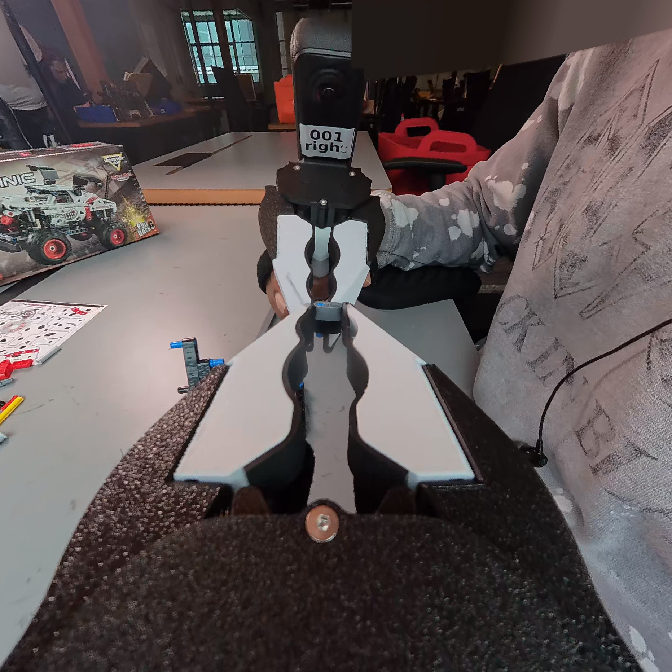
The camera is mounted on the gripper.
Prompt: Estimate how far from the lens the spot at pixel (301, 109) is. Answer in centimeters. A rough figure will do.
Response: 19 cm.

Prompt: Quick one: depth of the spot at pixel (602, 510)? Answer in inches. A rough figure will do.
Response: 6 in.

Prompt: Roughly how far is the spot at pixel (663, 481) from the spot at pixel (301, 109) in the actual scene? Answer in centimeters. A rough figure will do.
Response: 27 cm.

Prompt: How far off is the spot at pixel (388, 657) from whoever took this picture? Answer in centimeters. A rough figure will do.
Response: 4 cm.

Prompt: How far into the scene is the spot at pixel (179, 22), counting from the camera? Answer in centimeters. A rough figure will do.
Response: 378 cm.

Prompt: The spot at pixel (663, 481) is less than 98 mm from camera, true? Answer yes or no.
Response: No.

